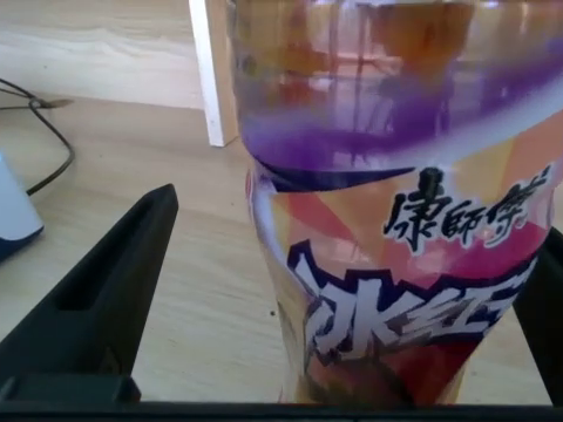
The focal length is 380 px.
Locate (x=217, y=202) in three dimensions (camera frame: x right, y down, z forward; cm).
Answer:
(-4.8, -0.6, 29.3)

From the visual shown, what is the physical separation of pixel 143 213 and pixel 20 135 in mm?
459

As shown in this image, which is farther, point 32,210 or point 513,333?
point 32,210

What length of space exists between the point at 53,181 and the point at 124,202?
0.10 meters

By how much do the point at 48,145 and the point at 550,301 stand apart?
0.48m

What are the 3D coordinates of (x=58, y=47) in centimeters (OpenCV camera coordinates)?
(-30.0, -22.1, 52.7)

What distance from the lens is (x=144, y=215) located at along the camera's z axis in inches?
4.05

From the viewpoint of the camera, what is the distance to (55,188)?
34.6 centimetres

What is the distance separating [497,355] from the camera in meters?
0.17

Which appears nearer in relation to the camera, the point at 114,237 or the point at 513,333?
the point at 114,237

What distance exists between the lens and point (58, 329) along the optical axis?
71 mm

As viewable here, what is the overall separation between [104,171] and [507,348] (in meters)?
0.34

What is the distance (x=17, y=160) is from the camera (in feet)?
1.34

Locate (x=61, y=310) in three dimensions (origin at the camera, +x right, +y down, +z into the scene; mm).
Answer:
(-43, 19, 76)

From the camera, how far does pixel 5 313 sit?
22.6cm

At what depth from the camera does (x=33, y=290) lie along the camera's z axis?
0.24 m

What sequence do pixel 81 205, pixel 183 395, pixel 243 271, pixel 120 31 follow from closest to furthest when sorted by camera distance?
pixel 183 395 < pixel 243 271 < pixel 81 205 < pixel 120 31

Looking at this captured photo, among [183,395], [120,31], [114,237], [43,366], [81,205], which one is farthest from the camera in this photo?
[120,31]

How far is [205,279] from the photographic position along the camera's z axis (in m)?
0.23

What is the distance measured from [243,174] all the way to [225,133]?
0.193 feet

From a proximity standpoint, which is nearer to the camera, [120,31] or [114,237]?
[114,237]

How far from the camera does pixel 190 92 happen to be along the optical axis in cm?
46.8

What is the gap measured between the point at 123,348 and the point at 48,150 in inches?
16.09
